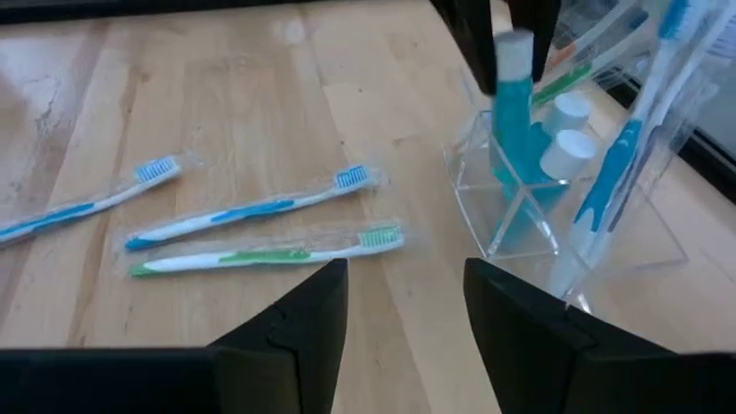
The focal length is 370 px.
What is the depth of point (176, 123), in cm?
34.6
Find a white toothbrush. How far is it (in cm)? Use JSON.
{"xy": [380, 240], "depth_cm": 25.9}
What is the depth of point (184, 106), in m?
0.362
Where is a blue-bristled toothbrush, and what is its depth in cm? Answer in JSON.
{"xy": [359, 177], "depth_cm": 29.5}
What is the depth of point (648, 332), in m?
0.234
